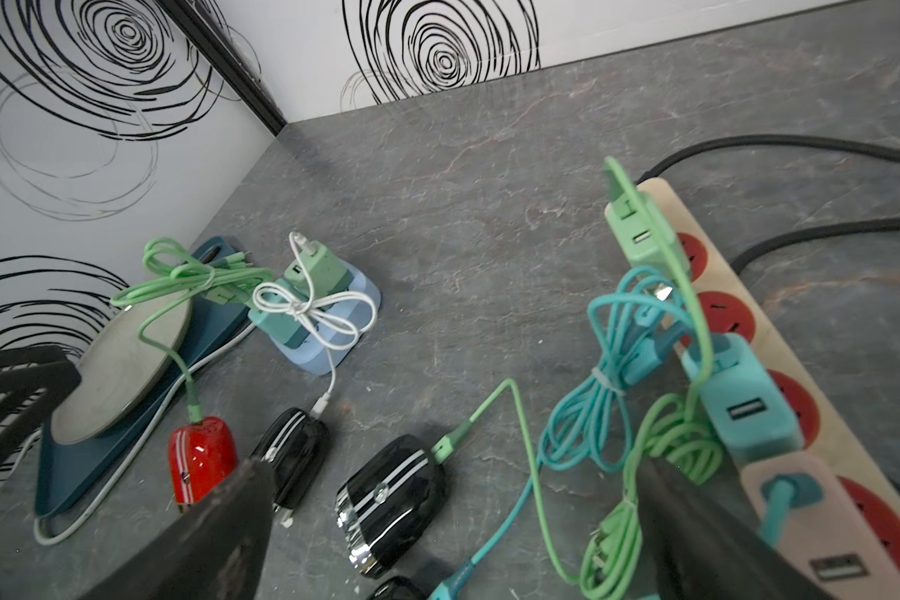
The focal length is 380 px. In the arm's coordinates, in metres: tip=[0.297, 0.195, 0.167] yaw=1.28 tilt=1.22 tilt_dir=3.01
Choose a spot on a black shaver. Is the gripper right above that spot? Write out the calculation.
Black shaver: pixel (390, 498)
Spot straight below the gripper: (571, 554)
Gap right in the image ≈ -0.099 m
Gap up in the image ≈ 0.026 m
Image right, in the arm's axes = (cos(yaw), sin(yaw)) = (cos(1.28), sin(1.28)) = (0.287, 0.958)
Image up, in the arm's axes = (-sin(yaw), cos(yaw)) = (-0.958, 0.287)
Move = gap right × image right + gap up × image up = -0.099 × (0.287, 0.958) + 0.026 × (-0.958, 0.287) = (-0.053, -0.087) m
Goal = tip + move = (0.297, 0.195) + (-0.053, -0.087) = (0.244, 0.108) m
Length of the move = √((-0.053)² + (-0.087)²) = 0.102 m
Lined up (within 0.02 m)? 0.102 ≥ 0.02, so no
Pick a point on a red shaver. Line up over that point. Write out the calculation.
Red shaver: pixel (200, 443)
Spot straight below the gripper: (571, 554)
Gap right in the image ≈ -0.264 m
Gap up in the image ≈ 0.070 m
Image right, in the arm's axes = (cos(yaw), sin(yaw)) = (cos(1.28), sin(1.28)) = (0.287, 0.958)
Image up, in the arm's axes = (-sin(yaw), cos(yaw)) = (-0.958, 0.287)
Move = gap right × image right + gap up × image up = -0.264 × (0.287, 0.958) + 0.070 × (-0.958, 0.287) = (-0.143, -0.233) m
Goal = tip + move = (0.297, 0.195) + (-0.143, -0.233) = (0.154, -0.038) m
Length of the move = √((-0.143)² + (-0.233)²) = 0.273 m
Lined up before the move (within 0.02 m)? 0.273 ≥ 0.02, so no
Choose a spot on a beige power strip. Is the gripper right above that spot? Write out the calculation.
Beige power strip: pixel (734, 312)
Spot straight below the gripper: (571, 554)
Gap right in the image ≈ 0.111 m
Gap up in the image ≈ 0.092 m
Image right, in the arm's axes = (cos(yaw), sin(yaw)) = (cos(1.28), sin(1.28)) = (0.287, 0.958)
Image up, in the arm's axes = (-sin(yaw), cos(yaw)) = (-0.958, 0.287)
Move = gap right × image right + gap up × image up = 0.111 × (0.287, 0.958) + 0.092 × (-0.958, 0.287) = (-0.056, 0.133) m
Goal = tip + move = (0.297, 0.195) + (-0.056, 0.133) = (0.241, 0.328) m
Length of the move = √((-0.056)² + 0.133²) = 0.144 m
Lined up (within 0.02 m)? 0.144 ≥ 0.02, so no
